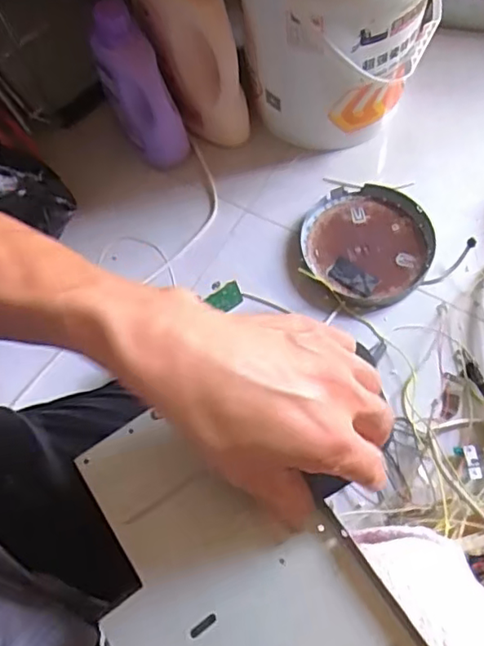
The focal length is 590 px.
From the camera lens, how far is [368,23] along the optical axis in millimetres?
704

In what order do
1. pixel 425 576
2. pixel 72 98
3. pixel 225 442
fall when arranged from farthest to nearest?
1. pixel 72 98
2. pixel 425 576
3. pixel 225 442

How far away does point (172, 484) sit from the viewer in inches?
14.41

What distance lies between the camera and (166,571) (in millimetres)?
347

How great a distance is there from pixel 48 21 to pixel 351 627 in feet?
2.915

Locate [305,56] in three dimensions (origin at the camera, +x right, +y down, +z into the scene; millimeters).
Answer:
(86, -360, 764)

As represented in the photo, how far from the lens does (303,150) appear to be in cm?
97.2

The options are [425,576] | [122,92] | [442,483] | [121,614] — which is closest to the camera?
[121,614]

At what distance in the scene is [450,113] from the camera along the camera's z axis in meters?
0.974

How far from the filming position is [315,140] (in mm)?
945

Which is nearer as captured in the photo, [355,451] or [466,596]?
[355,451]

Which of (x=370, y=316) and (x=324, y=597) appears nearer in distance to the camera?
(x=324, y=597)

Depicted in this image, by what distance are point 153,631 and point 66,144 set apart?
2.742 ft

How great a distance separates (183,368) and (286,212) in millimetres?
690

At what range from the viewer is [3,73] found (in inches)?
35.19

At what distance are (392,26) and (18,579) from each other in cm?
71.4

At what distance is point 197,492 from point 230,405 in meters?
0.109

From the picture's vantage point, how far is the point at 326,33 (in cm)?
71.8

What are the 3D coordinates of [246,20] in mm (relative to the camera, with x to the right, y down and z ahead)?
(7, -441, 822)

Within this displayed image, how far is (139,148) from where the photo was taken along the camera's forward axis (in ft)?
3.049

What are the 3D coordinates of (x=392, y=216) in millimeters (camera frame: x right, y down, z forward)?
(240, -170, 909)

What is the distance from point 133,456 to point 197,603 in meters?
0.089

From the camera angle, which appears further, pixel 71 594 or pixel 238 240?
pixel 238 240
